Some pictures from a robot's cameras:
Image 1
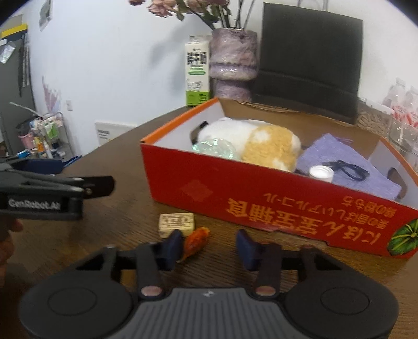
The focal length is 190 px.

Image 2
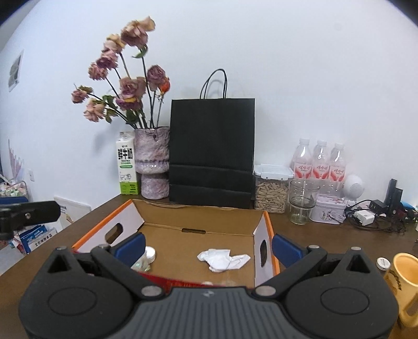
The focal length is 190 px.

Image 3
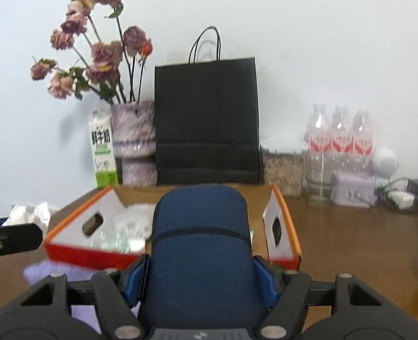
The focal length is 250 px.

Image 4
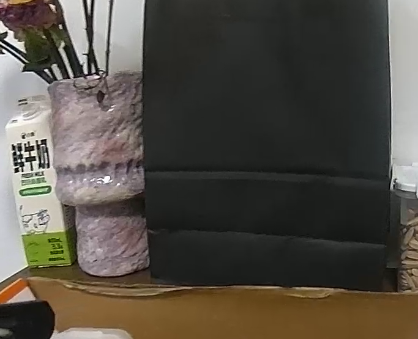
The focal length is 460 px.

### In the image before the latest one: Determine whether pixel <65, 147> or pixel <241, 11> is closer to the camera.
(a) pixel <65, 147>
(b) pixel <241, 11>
(b) pixel <241, 11>

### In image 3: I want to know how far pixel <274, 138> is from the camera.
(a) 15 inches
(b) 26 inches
(b) 26 inches

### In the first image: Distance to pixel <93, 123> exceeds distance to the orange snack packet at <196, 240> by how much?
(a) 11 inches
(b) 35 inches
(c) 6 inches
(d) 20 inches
(b) 35 inches

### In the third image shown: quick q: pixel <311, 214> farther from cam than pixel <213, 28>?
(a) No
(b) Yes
(a) No

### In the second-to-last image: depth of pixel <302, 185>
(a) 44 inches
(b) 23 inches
(b) 23 inches

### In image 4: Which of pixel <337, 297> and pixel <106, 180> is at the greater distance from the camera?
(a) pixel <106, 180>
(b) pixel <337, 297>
(a) pixel <106, 180>

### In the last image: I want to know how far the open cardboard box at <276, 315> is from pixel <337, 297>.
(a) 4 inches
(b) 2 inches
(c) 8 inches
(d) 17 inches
(b) 2 inches

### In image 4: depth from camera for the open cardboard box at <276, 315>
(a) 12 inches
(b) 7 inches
(a) 12 inches

